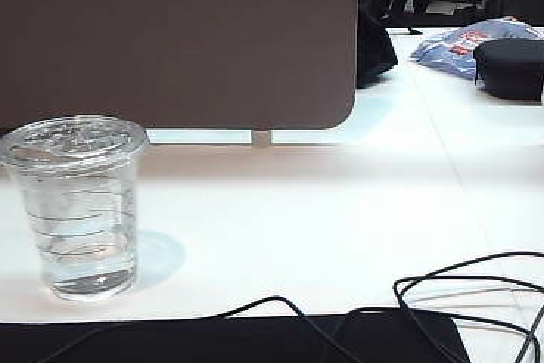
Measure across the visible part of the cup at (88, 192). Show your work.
Physical size ~ 12.5 cm
Opposite edges: (59, 118), (127, 288)
Apparent size = sqrt((127 - 59)**2 + (288 - 118)**2) = 183 px
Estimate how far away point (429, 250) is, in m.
0.521
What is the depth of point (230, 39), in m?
0.685
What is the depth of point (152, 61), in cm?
69.6
